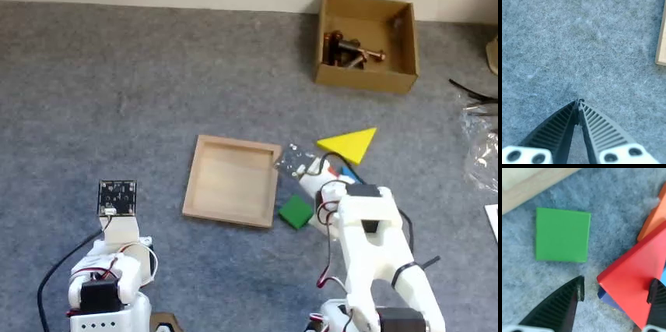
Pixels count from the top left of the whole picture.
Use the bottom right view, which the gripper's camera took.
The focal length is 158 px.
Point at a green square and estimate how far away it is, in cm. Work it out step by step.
Position in the image: (563, 234)
Endpoints: (535, 233), (589, 236)
Apparent size = √((589 - 535)² + (236 - 233)²) = 54 px
Real size ≈ 3.4 cm
Distance from the camera = focal length · real size / apparent size = 158 · 3.4 / 54 = 9.9 cm
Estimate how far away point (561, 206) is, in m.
0.11
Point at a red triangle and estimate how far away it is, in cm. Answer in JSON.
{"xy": [639, 272], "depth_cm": 10.9}
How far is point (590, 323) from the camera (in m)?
0.14
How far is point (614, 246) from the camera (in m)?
0.12
